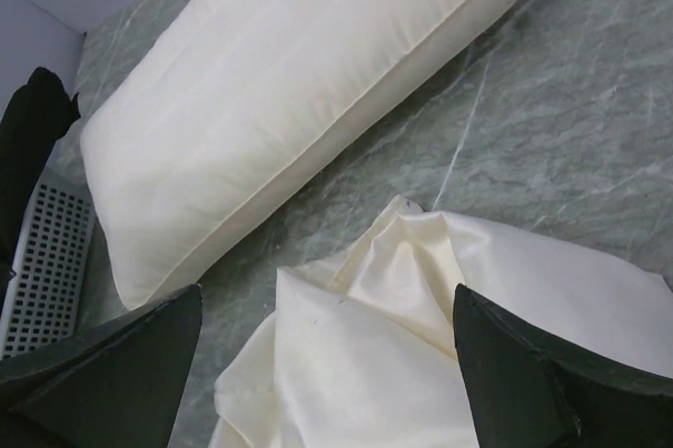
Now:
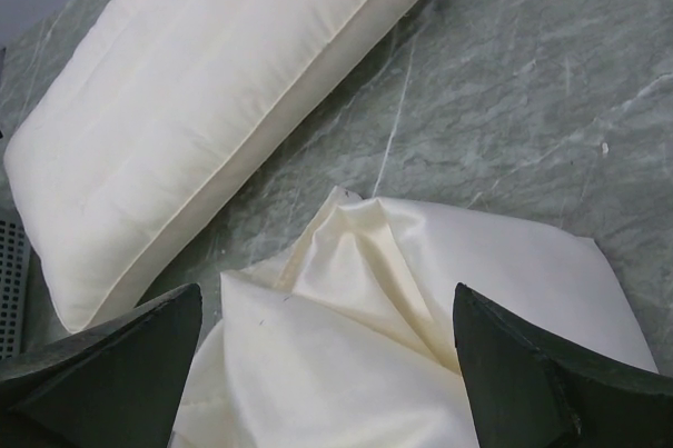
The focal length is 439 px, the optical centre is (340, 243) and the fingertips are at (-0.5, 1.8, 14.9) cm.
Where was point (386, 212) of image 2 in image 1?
[449, 227]
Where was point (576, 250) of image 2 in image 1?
[643, 286]
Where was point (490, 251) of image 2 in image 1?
[553, 278]
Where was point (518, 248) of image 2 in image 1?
[584, 278]
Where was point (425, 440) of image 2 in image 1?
out of view
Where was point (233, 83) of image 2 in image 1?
[307, 86]
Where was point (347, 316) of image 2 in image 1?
[400, 324]
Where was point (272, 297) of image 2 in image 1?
[327, 298]
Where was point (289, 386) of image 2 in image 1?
[339, 387]
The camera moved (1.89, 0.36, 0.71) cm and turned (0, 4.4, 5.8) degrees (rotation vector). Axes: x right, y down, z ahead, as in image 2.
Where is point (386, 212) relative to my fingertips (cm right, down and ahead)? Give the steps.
Same point in image 1: (449, 227)
Lens distortion: small
Corrected for the turn = (449, 227) rotated by (0, -4.4, -5.8) degrees = (412, 218)
Shift in x = 412 - 386 = 26 px
Pixels from centre = 412 - 340 = 72 px
Depth = (focal length * move right - pixels from centre * move ahead) / shift = (439 * 1.89 - 72 * 0.71) / 26 = (829.71 - 51.12) / 26 = 778.59 / 26 = 29.9 cm
Right of the camera = (x - centre x) * depth / focal length = (386 - 340) * 29.9 / 439 = 3.1 cm
Down from the camera = (y - centre y) * depth / focal length = (212 - 243) * 29.9 / 439 = -2.1 cm
From the fingertips = (right, down, depth) - fingertips = (3.1, -2.1, 29.9) - (-0.5, 1.8, 14.9) = (3.6, -3.9, 15.0) cm
Between the fingers? no
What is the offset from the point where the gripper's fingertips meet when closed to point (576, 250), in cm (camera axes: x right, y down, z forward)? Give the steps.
Same point in image 1: (643, 286)
Lens distortion: small, but the shift is too small to rely on once the turn is undone
Depth by eye ≈ 25.9 cm
Right of the camera ≈ 14.1 cm
Down from the camera ≈ 0.4 cm
From the fingertips = (right, down, depth) - fingertips = (14.1, 0.4, 25.9) - (-0.5, 1.8, 14.9) = (14.6, -1.4, 11.0) cm
Between the fingers? no
